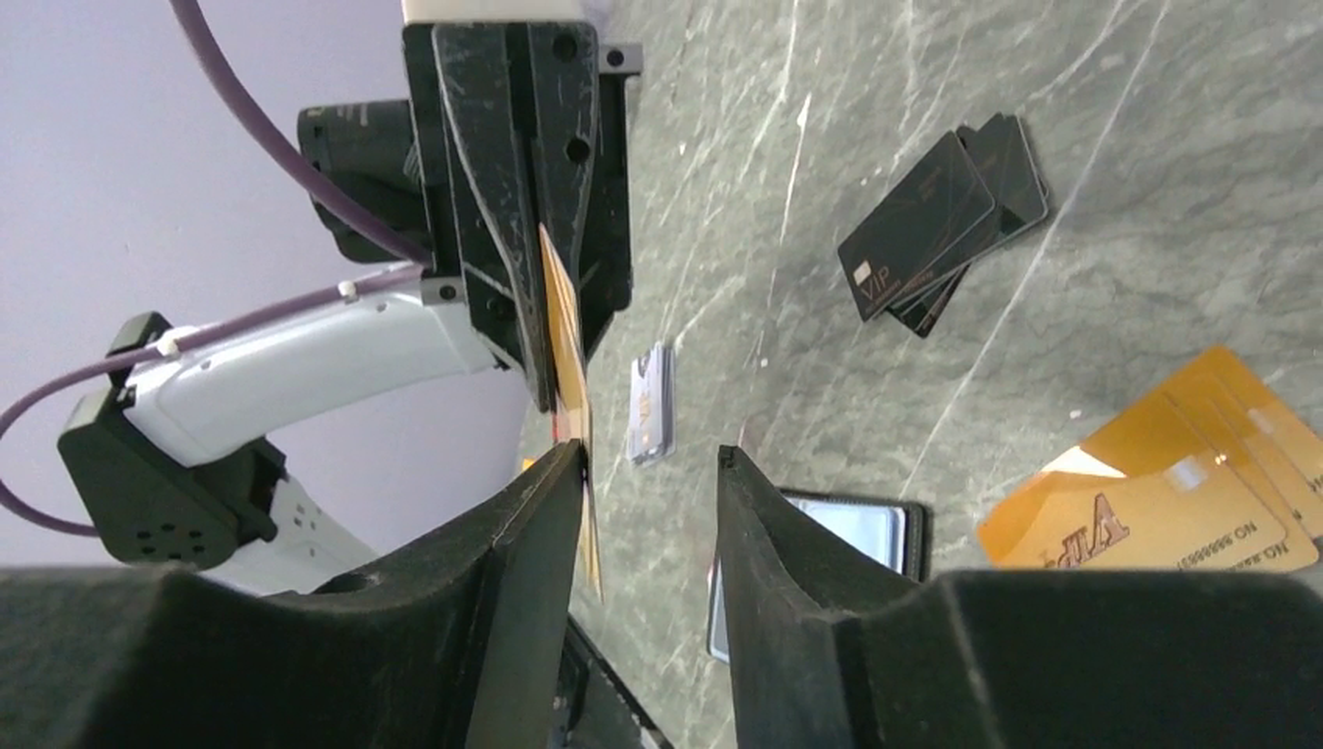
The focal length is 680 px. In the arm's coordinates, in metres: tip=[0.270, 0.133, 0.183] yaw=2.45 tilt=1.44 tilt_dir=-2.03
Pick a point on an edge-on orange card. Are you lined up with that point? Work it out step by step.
Edge-on orange card: pixel (565, 328)
Going straight down, the gripper lands at: (1107, 532)
Gap right in the picture: about -0.022 m
Gap up in the picture: about 0.039 m
Picture right, in the arm's axes = (cos(yaw), sin(yaw)) = (cos(2.45), sin(2.45)) = (-0.770, 0.638)
Picture up, in the arm's axes = (-sin(yaw), cos(yaw)) = (-0.638, -0.770)
Move = gap right * picture right + gap up * picture up = -0.022 * (-0.770, 0.638) + 0.039 * (-0.638, -0.770) = (-0.008, -0.044) m
New position = tip + move = (0.270, 0.133) + (-0.008, -0.044) = (0.262, 0.089) m
Distance to move = sqrt((-0.008)^2 + (-0.044)^2) = 0.045 m
Lined up (within 0.02 m)? 0.045 >= 0.02, so no
